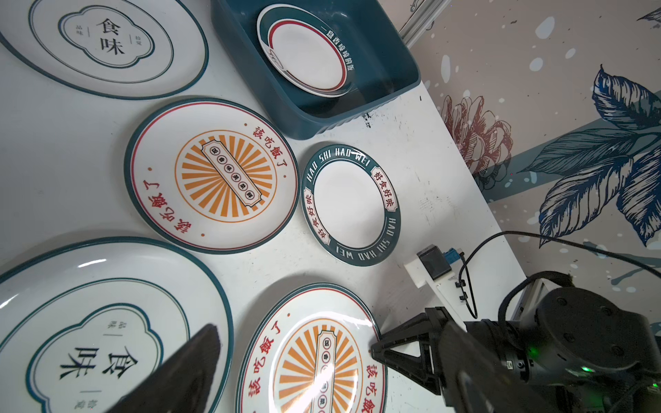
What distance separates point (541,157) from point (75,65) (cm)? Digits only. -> 80.9
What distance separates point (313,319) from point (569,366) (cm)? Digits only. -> 23.0
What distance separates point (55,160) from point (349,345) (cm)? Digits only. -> 34.8
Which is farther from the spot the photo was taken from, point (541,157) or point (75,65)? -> point (541,157)
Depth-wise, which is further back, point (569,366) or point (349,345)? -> point (349,345)
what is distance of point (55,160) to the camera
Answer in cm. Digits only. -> 20.9
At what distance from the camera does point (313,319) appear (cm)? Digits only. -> 28.0
